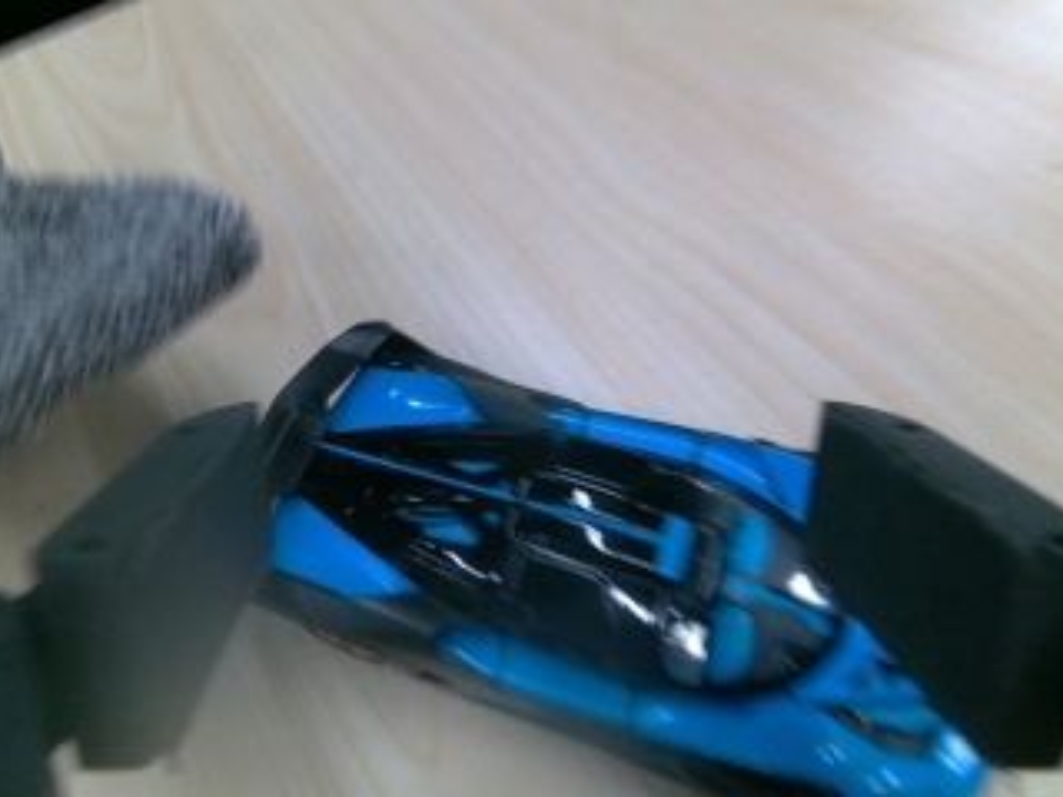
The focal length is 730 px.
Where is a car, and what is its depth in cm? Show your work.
Pixel: (536, 546)
Edge pixels: (582, 736), (677, 428)
Span in the image = √((677 − 582)² + (736 − 428)²) = 322 px
True span ≈ 6.2 cm
Distance from the camera = focal length × true span / span in the image = 730 × 6.2 / 322 = 14.1 cm
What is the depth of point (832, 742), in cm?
11.7
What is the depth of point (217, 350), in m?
0.218
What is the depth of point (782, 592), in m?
0.130
